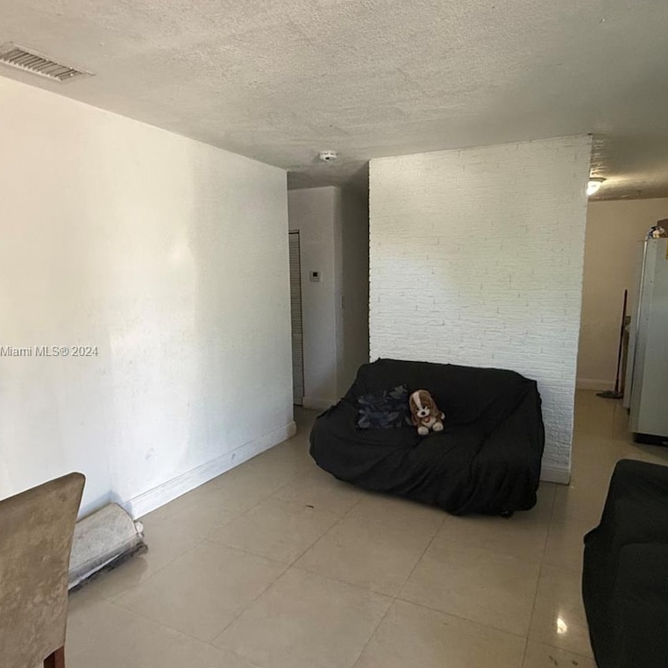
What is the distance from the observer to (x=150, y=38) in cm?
185

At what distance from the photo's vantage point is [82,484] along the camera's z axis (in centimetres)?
129

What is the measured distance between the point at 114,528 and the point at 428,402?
2037 millimetres

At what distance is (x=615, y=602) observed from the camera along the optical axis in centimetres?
155

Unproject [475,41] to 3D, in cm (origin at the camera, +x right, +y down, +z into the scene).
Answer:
(54, -110, 178)

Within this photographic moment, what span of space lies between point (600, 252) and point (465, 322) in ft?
10.3

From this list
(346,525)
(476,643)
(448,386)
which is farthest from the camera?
(448,386)

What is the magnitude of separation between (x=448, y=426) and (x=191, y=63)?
8.45ft

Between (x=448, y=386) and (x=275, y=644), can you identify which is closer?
(x=275, y=644)

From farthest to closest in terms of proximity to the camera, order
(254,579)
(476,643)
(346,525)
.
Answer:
1. (346,525)
2. (254,579)
3. (476,643)

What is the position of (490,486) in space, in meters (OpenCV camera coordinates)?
(0.92, 0.90, 2.68)

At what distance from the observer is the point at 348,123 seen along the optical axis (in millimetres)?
2822

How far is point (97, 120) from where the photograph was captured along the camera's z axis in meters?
2.67

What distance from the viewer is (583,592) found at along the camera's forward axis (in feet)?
6.82

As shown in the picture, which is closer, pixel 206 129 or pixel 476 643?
pixel 476 643

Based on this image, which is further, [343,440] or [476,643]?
[343,440]

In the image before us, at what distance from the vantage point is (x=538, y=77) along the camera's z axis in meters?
2.09

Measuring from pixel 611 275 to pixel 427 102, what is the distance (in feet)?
14.0

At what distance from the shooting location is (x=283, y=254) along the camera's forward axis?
4.14 metres

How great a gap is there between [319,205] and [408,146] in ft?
5.72

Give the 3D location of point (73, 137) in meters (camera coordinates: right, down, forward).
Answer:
(-1.33, -1.00, 2.56)

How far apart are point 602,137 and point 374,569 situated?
298cm

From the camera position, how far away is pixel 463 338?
3594 mm
